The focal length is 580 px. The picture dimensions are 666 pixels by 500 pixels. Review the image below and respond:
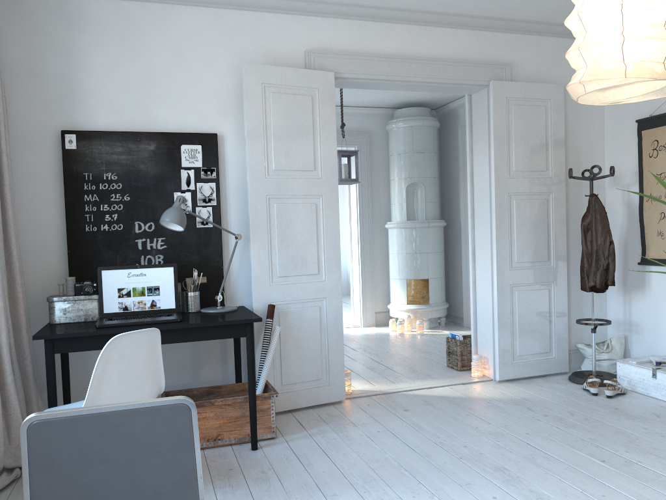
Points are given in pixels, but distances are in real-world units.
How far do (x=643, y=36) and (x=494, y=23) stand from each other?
3.16m

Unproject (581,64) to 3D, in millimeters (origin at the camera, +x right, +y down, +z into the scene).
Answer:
(728, -574, 1687)

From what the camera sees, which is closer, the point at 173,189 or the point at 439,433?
the point at 439,433

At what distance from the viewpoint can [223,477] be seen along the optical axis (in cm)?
293

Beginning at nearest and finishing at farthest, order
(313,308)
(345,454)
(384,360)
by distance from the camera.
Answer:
(345,454) < (313,308) < (384,360)

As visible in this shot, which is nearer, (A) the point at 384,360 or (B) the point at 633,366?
(B) the point at 633,366

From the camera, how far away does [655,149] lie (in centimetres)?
435

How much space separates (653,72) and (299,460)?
2.47 metres

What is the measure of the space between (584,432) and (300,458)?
1.67 metres

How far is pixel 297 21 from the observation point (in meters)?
4.03

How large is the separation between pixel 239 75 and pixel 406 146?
3512mm

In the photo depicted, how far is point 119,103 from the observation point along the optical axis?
3690mm

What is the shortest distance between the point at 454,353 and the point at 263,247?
2.14m

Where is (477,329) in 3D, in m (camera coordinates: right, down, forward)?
(1.21, 0.57, 4.83)

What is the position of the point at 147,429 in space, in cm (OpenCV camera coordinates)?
(-48, 44, 151)

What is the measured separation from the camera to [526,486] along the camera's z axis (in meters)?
2.71

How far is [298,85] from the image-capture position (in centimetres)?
393

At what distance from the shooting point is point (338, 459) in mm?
3108

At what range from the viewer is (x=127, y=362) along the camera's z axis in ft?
8.30

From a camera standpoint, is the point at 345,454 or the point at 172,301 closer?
the point at 345,454

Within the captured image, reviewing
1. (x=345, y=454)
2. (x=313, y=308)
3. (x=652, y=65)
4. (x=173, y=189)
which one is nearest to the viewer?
(x=652, y=65)

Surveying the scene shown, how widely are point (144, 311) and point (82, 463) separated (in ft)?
6.55

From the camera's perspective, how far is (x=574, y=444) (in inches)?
126
